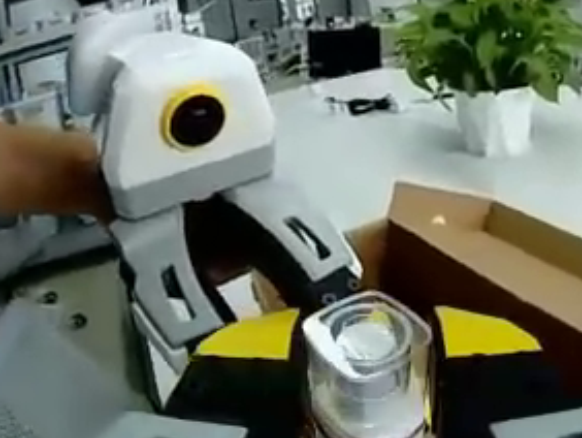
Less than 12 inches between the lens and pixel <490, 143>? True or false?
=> False.
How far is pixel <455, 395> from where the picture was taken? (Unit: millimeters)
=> 77 millimeters.
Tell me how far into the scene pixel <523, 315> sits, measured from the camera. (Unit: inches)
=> 11.2 inches.
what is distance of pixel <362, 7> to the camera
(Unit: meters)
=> 5.609 meters.
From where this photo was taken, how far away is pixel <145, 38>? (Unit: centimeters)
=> 17.1 centimeters.
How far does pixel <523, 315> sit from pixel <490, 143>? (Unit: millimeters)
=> 530 millimeters.
